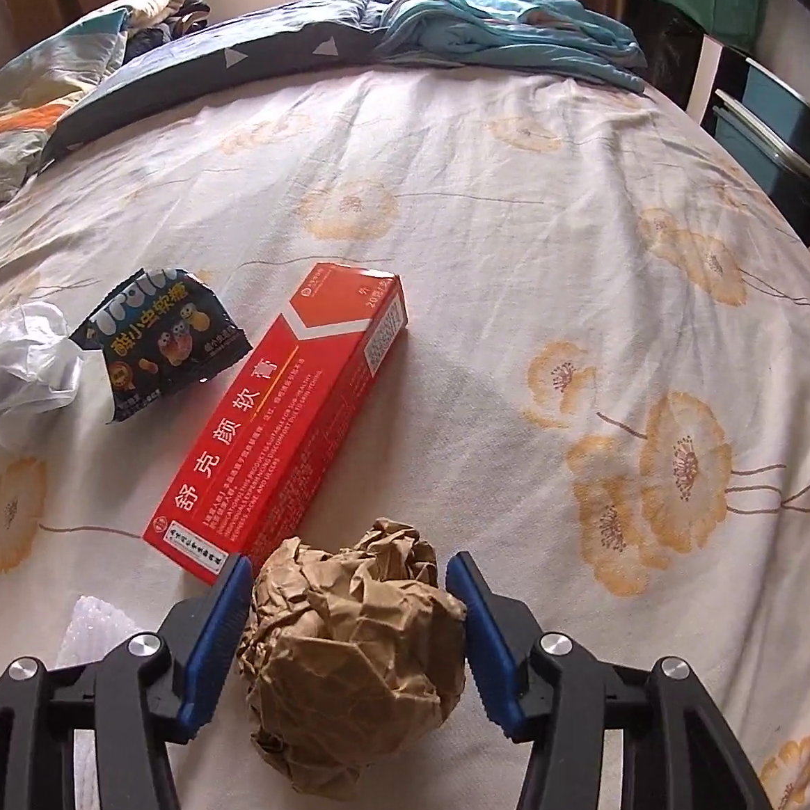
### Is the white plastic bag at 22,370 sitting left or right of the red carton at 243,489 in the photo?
left

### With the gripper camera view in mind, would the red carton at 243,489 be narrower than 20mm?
No.

